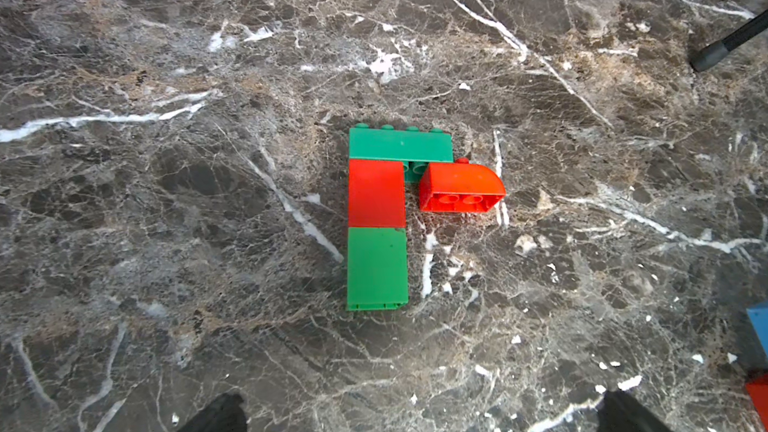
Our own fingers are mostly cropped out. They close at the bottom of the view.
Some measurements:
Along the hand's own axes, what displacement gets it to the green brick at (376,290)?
2.0 cm left, then 3.6 cm down, then 8.6 cm forward.
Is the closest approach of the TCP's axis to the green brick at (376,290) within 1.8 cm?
No.
